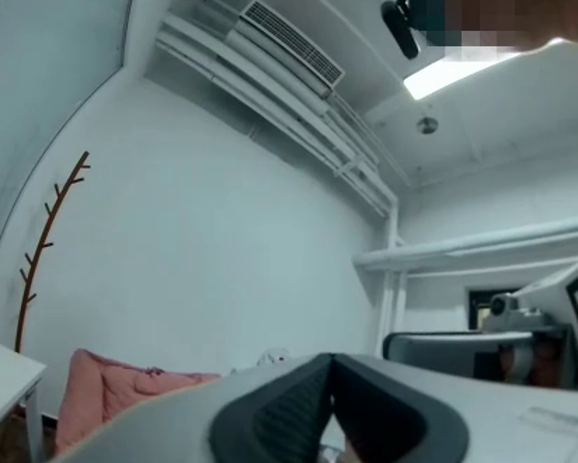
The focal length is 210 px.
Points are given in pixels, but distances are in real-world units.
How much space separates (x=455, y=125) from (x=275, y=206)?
85.77 inches

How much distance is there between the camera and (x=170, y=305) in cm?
137.8

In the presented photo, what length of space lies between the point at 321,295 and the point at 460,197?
6.578 ft

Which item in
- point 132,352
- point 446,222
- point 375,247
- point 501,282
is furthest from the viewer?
point 375,247

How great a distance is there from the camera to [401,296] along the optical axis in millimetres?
2079

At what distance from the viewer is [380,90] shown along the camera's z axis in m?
1.894

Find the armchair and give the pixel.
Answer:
[105,390]

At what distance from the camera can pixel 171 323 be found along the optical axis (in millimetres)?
1351

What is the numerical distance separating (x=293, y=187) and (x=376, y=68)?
58.45 inches

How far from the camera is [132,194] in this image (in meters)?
1.398

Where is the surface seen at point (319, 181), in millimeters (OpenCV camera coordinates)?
(346, -591, 2456)

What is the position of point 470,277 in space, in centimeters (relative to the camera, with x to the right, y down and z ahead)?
(187.9, 44.9, 169.4)

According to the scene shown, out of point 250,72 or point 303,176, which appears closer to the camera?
point 250,72

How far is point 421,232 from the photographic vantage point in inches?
88.63

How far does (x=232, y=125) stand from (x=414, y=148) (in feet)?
6.948

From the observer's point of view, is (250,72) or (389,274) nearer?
(250,72)

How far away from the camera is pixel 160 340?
1.279 meters

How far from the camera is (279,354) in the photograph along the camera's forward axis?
64.09 inches
